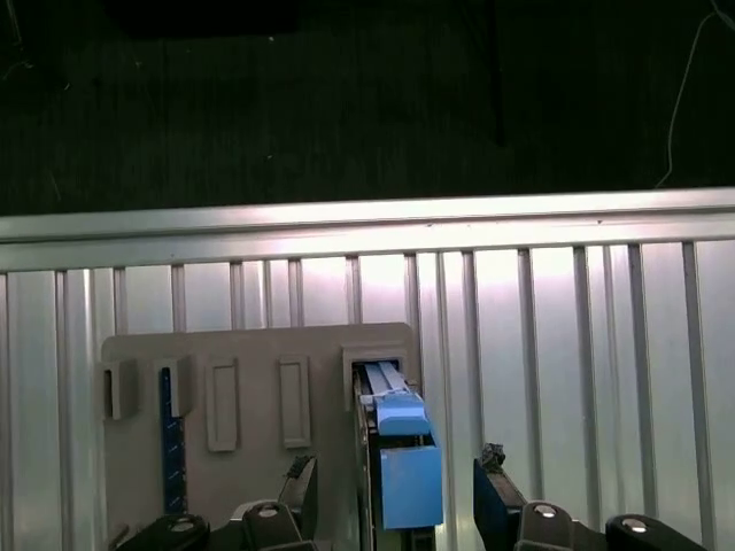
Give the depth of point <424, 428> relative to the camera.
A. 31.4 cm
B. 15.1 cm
B
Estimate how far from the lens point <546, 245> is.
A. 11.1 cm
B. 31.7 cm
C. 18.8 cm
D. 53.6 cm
B
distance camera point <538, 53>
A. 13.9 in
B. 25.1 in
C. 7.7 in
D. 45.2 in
D
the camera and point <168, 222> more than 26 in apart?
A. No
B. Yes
A
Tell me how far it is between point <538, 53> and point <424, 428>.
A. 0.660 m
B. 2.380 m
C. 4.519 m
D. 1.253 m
D
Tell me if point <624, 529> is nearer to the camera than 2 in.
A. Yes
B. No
B
